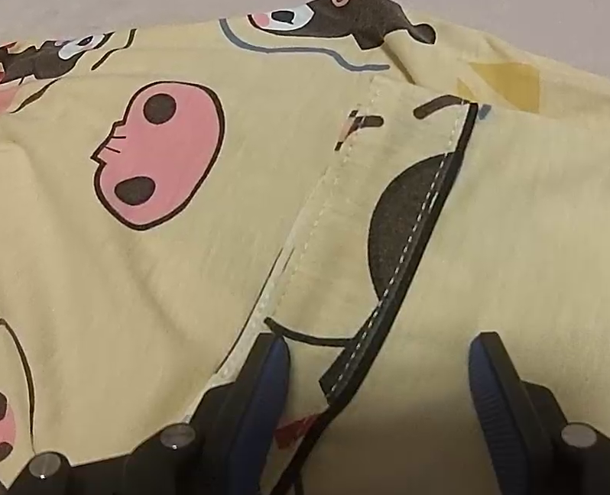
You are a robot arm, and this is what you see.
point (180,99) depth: 17.0 centimetres
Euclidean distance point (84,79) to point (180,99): 6.6 centimetres
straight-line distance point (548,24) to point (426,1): 5.7 centimetres
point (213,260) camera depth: 13.3 centimetres
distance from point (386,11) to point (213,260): 12.3 centimetres
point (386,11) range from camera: 17.4 centimetres
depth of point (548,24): 16.8 centimetres
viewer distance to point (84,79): 19.4 centimetres
